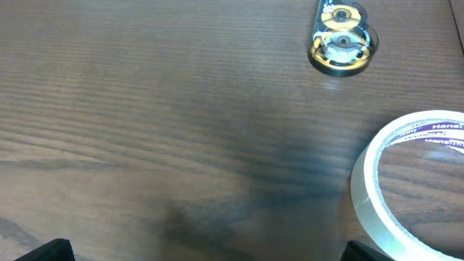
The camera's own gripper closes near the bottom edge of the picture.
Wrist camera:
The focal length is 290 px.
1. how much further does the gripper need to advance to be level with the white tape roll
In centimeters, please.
Approx. 8.6 centimeters.
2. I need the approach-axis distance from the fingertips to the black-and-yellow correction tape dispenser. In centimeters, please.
Approx. 15.7 centimeters.
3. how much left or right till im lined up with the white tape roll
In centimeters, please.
14.7 centimeters right.
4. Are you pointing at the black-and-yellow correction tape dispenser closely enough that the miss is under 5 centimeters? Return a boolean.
False
